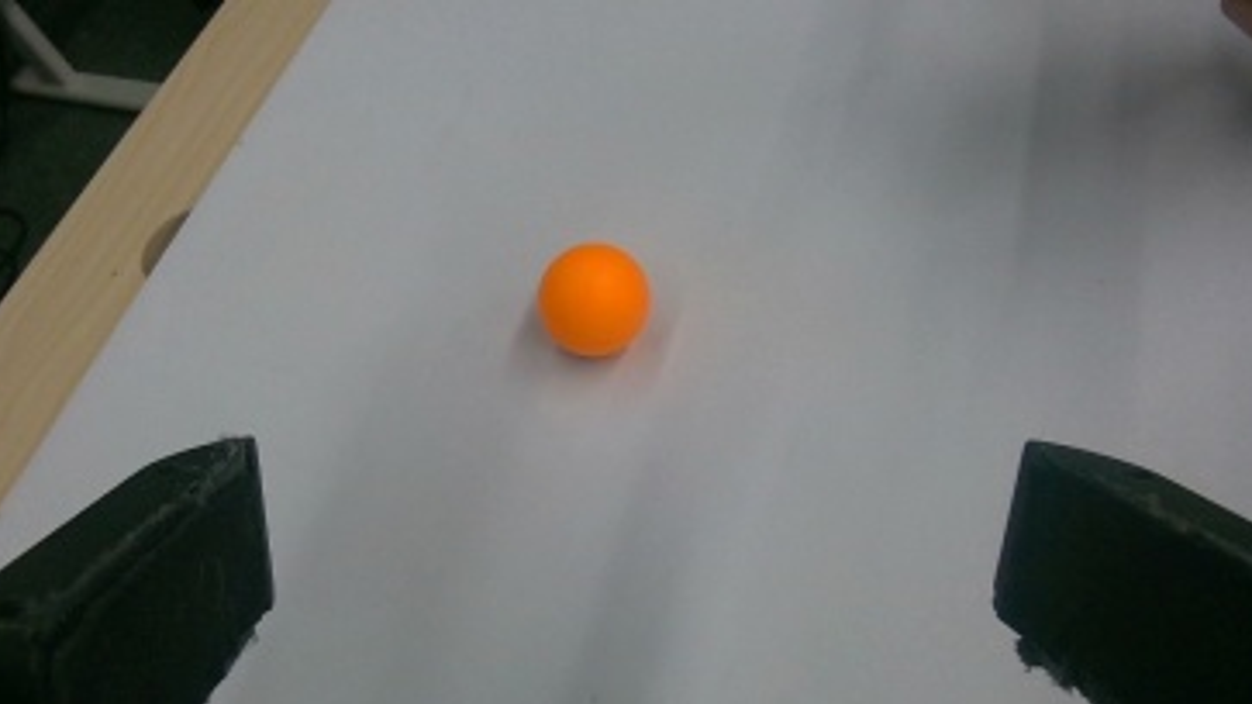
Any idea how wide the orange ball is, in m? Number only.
0.039
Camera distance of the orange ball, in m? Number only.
0.258
